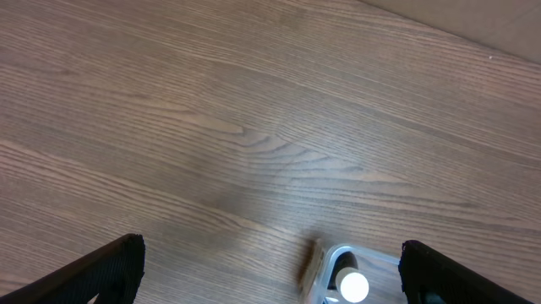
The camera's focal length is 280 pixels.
* **the white cap at [352, 282] separation from fingertips (centimeters):** 22.4
